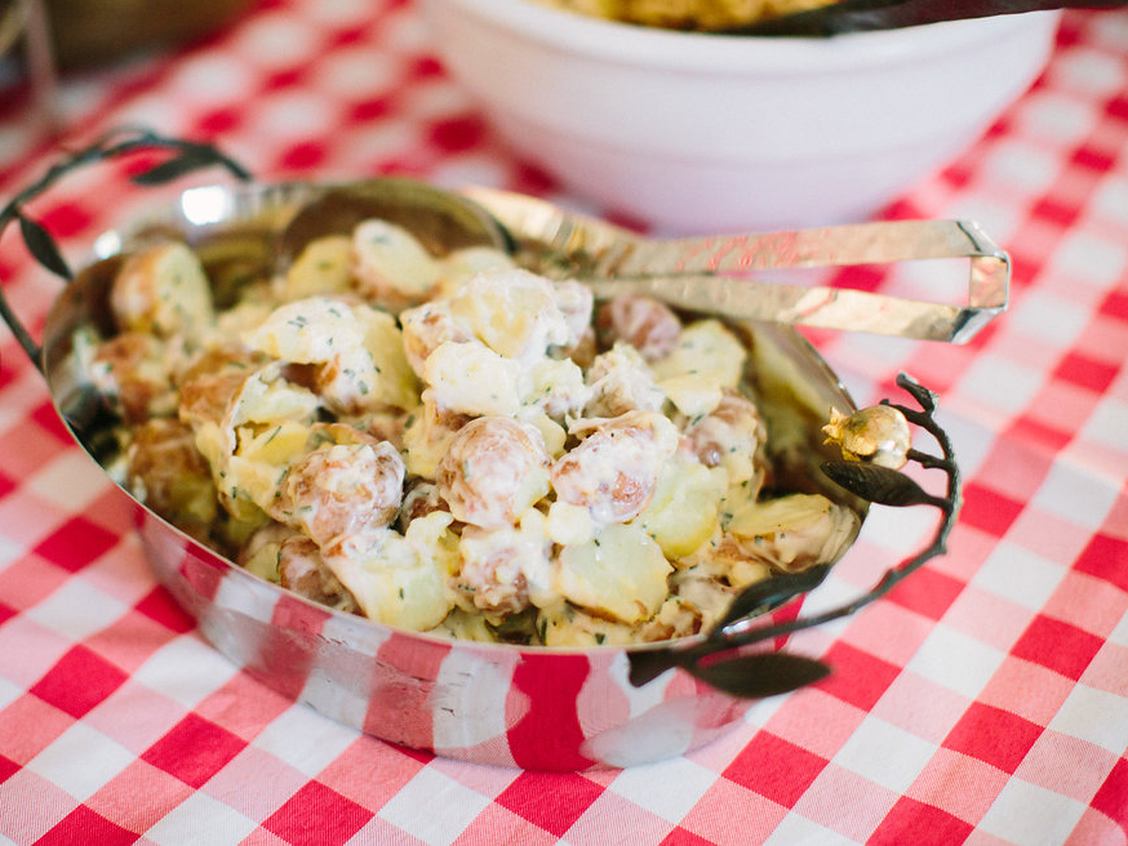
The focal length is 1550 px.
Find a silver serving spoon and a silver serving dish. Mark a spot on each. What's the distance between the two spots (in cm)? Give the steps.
Silver serving spoon: pixel (685, 258), depth ≈ 56.2 cm
Silver serving dish: pixel (430, 666), depth ≈ 46.3 cm
Gap in the image plane ≈ 15.9 cm
Depth gap = 56.2 - 46.3 = 9.9 cm
Total distance = √(gap in the image plane² + depth gap²) = √(15.9² + 9.9²) = 18.7 cm
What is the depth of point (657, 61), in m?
0.61
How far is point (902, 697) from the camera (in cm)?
53.2
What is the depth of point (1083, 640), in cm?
54.7
